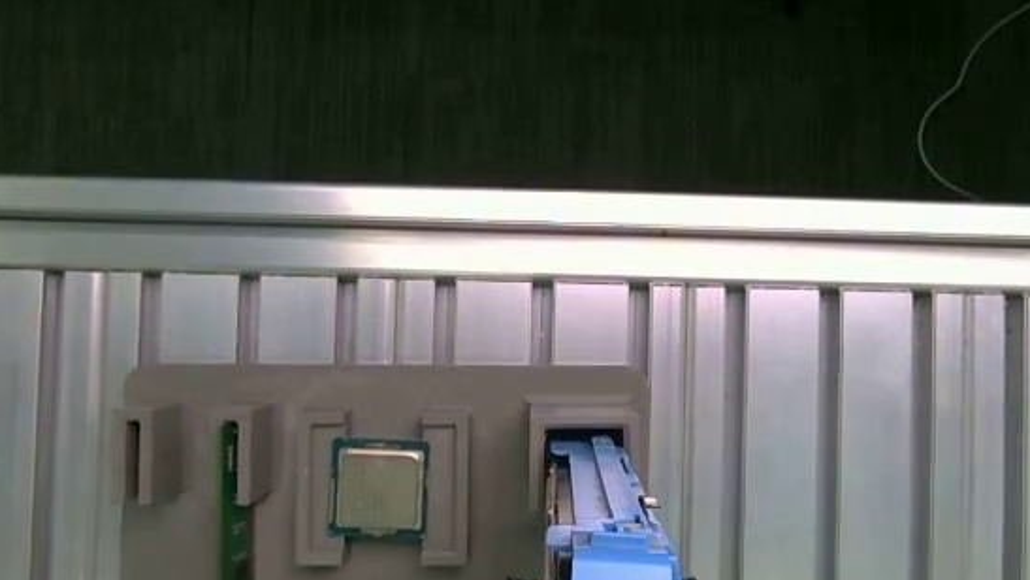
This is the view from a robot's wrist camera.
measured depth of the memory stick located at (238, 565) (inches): 11
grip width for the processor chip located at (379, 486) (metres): 0.04
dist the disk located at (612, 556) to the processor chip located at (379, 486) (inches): 7
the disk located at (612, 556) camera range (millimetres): 134
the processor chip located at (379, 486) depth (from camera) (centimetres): 28
